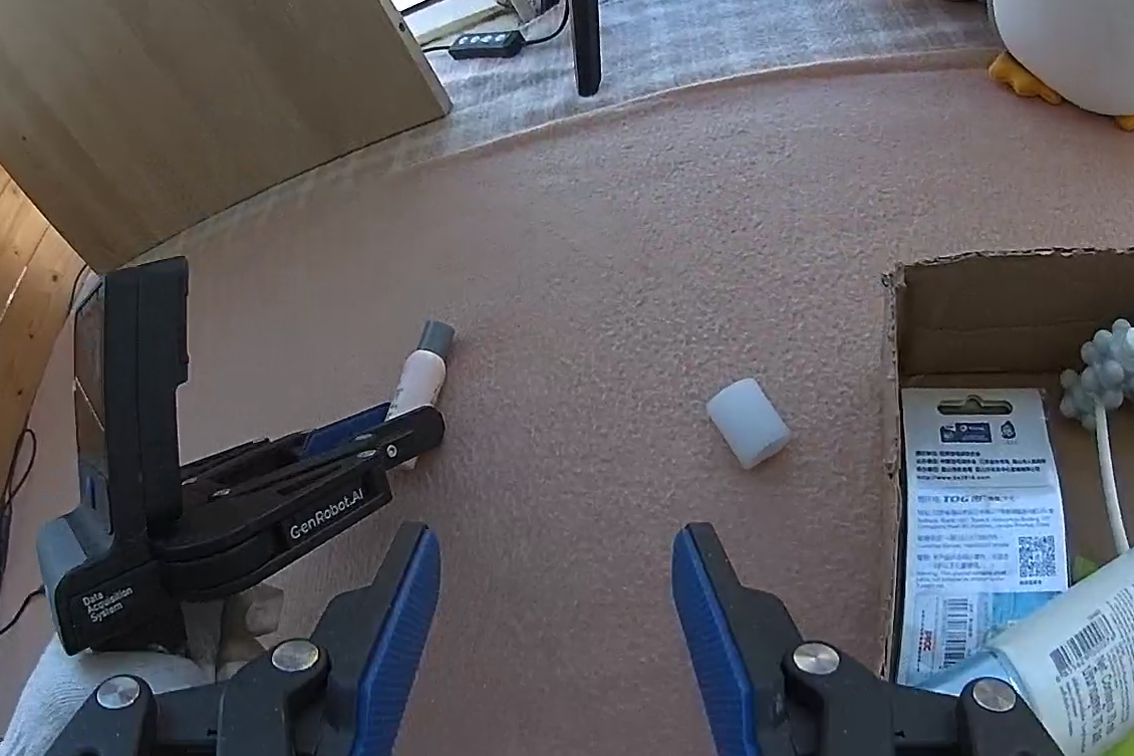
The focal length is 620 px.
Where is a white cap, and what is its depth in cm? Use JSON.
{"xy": [747, 423], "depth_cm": 21.4}
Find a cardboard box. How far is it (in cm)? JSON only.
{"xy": [892, 486], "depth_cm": 13.5}
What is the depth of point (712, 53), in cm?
33.4
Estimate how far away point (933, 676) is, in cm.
12.4
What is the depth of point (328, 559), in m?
0.279
